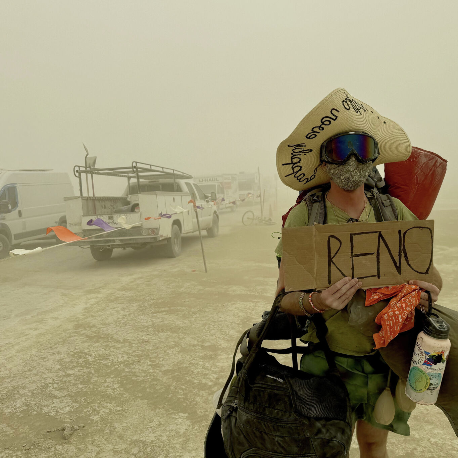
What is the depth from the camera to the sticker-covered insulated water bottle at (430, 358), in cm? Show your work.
Edge pixels: (439, 317), (418, 403)
Physical size across the view ~ 33.3 cm
Size in pixels = sqrt((439 - 418)**2 + (403 - 317)**2) = 89 px
Focal length ~ 350 px
Distance = focal length * physical size / size in pixels = 350 * 33.3 / 89 = 131.0 cm
